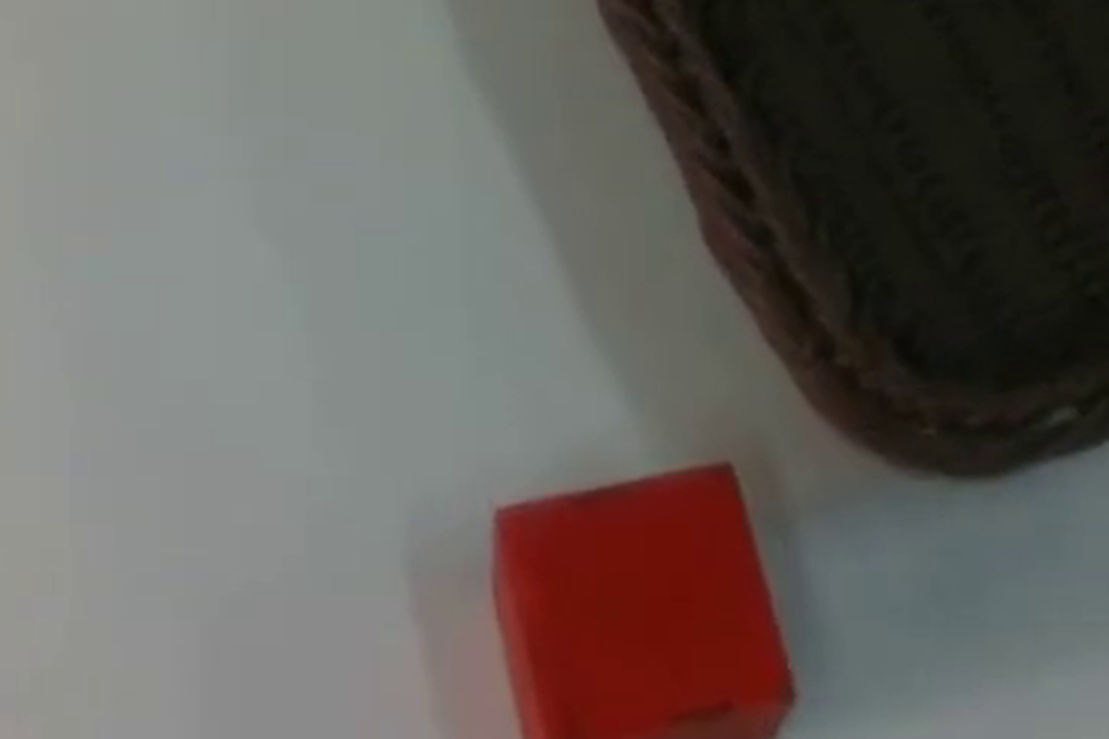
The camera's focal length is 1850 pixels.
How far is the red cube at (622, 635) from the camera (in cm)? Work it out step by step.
Real size ≈ 5.1 cm
Edge pixels: (510, 658), (772, 605)
Apparent size = √((772 - 510)² + (658 - 605)²) = 267 px
Depth = focal length · real size / apparent size = 1850 · 5.1 / 267 = 35.3 cm
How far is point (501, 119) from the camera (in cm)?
45.4
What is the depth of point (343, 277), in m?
0.43
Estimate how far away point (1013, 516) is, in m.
0.42
